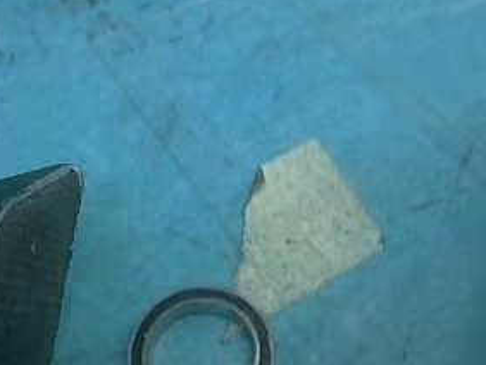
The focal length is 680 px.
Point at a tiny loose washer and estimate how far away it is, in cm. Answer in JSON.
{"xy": [200, 357], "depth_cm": 9.8}
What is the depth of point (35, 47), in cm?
14.2
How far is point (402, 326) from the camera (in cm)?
10.0
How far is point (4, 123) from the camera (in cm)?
12.9
